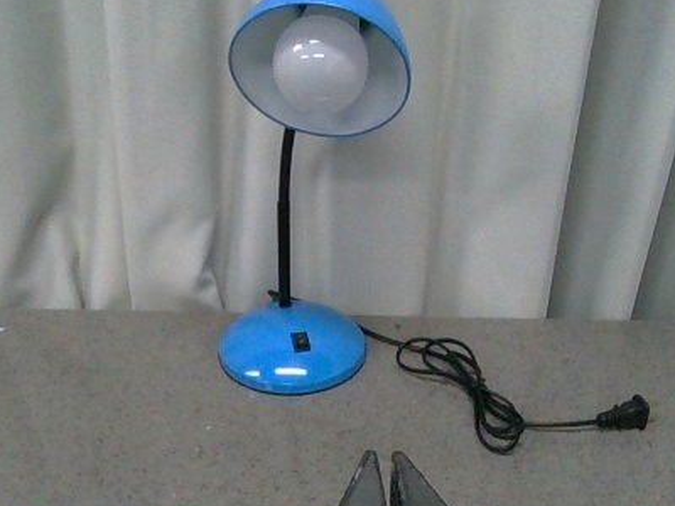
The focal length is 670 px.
(1) I need to know which is nearer the camera, the point at (618,169) or the point at (481,503). Format: JSON
Solution: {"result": "point at (481,503)"}
(2) What is the depth value of the point at (294,194) in centimeters? Format: JSON
Solution: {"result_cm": 65.4}
(3) Find the distance between the point at (331,157) and the camera. (in centimeters) Format: JSON
Solution: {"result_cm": 64.1}
(4) How far from the camera would you say the point at (353,272) is in centimeters? Format: JSON
Solution: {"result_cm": 69.3}
